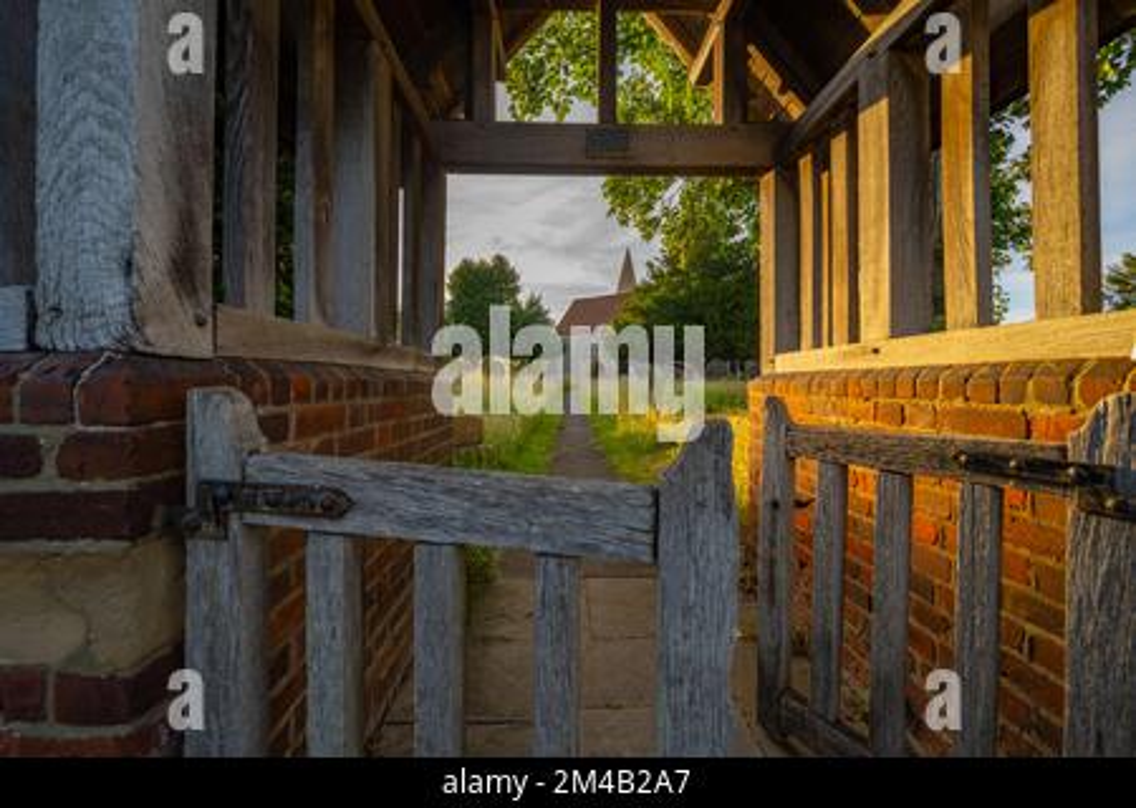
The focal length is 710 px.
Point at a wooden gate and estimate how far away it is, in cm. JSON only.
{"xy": [440, 531], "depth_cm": 121.0}
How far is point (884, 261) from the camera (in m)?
2.82
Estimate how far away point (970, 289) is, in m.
2.41
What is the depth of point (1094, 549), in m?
1.34
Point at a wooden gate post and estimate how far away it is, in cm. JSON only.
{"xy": [225, 587], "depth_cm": 129.9}
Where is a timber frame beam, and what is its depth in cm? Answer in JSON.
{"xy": [607, 150], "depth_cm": 391.6}
